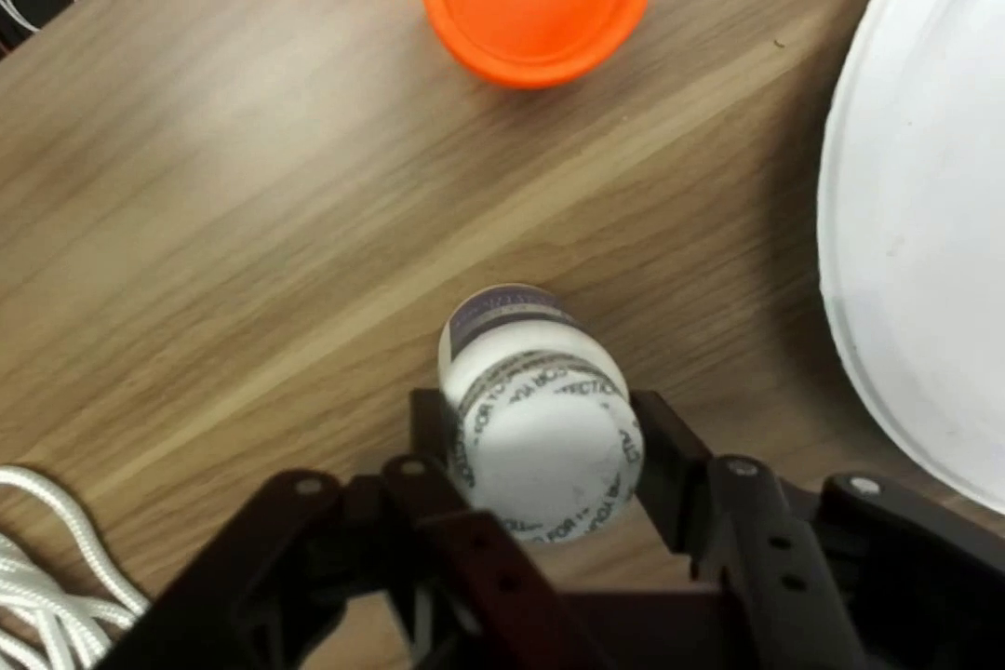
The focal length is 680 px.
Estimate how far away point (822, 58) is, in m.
0.196
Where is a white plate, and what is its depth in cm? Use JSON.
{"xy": [912, 178], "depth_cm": 20.0}
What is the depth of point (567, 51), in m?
0.151
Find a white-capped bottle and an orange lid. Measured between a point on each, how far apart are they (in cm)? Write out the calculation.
White-capped bottle: at (547, 454), depth ≈ 14.2 cm
Orange lid: at (531, 43), depth ≈ 15.1 cm
Difference in the image plane ≈ 9.0 cm
Depth difference = 15.1 − 14.2 = 0.9 cm
Distance = √(difference in the image plane² + depth difference²) = √(9.0² + 0.9²) = 9.0 cm
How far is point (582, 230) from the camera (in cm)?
21.3
